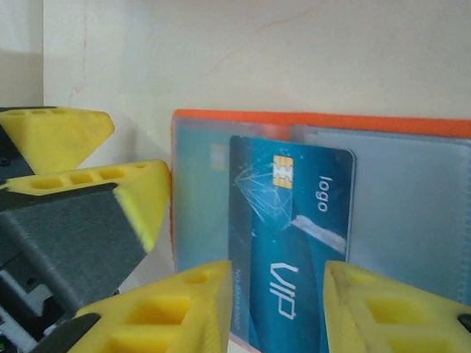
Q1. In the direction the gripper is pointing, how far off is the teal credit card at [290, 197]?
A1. 39 mm.

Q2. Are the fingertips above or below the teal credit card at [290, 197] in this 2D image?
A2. Below.

